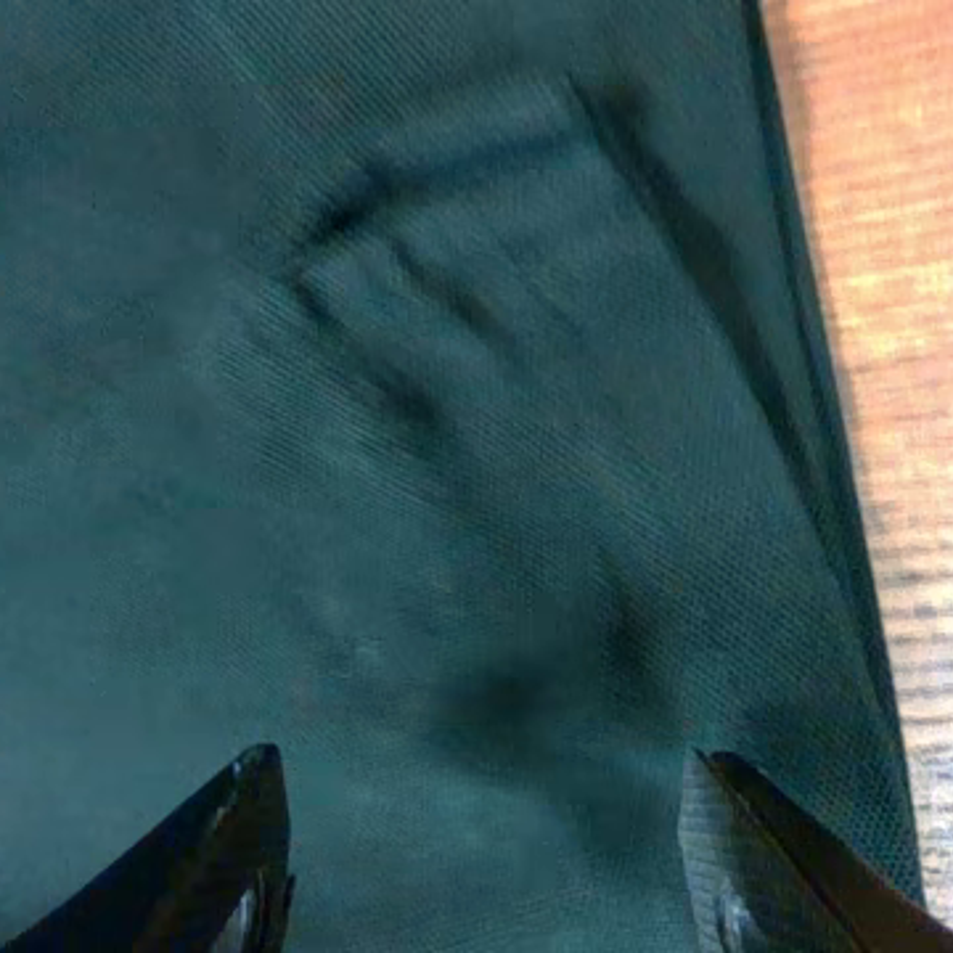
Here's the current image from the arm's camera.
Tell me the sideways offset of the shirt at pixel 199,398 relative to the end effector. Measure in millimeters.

Something like 42 millimeters left.

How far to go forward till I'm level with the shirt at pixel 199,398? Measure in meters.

0.039 meters in the pointing direction.

